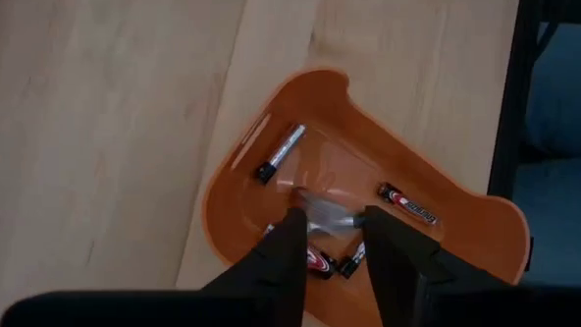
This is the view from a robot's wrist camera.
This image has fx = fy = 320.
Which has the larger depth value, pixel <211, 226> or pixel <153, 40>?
Pixel <153, 40>.
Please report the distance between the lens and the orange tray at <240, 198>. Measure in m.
0.190 meters.
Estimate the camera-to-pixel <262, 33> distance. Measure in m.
0.205 meters.
